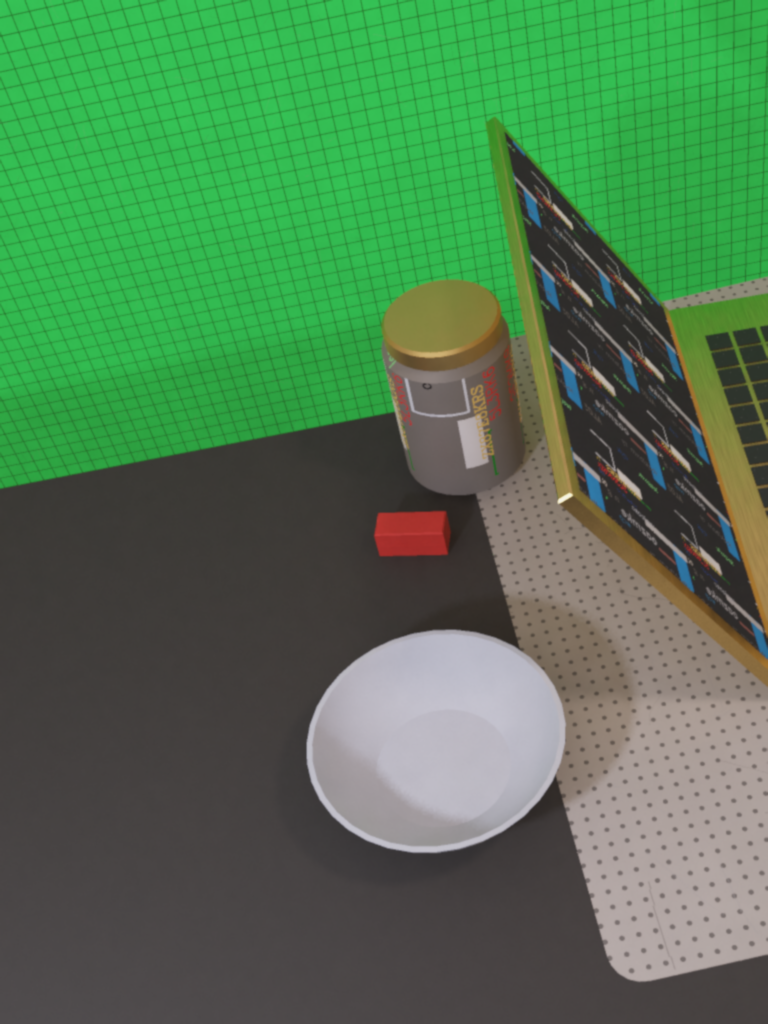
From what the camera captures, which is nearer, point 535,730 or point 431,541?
point 535,730

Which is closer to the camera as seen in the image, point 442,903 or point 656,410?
point 442,903

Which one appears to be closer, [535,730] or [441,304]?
[535,730]

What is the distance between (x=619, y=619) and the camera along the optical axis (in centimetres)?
78.7

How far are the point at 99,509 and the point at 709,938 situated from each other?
1.671 ft

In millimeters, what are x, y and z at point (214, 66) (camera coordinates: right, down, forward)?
(-146, -383, 1131)

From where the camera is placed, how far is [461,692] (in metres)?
0.76

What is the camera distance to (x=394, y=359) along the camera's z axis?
32.03 inches

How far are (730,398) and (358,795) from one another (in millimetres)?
372

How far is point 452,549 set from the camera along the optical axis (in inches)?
33.46

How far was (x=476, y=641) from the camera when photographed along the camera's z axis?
2.468 ft

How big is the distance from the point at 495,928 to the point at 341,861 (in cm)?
9.3

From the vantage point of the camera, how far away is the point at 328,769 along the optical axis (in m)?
0.72

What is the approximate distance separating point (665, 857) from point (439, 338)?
327 millimetres

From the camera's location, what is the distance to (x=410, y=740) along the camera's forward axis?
2.464ft

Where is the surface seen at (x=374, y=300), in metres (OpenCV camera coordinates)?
(-0.010, -0.212, 1.323)

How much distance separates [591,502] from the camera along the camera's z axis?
0.62 metres
